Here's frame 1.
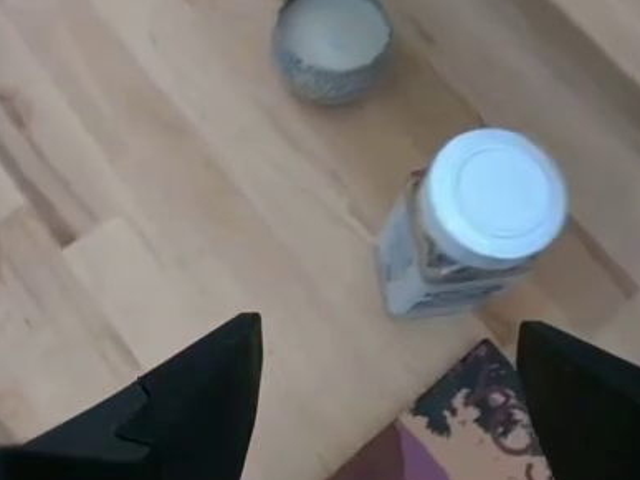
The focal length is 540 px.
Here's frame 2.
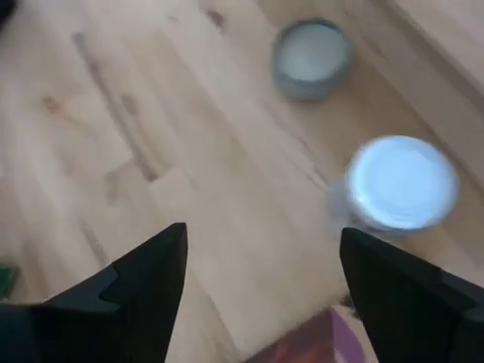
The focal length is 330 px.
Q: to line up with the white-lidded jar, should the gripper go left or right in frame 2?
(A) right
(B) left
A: (A) right
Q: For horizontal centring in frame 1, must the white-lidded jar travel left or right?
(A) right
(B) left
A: (B) left
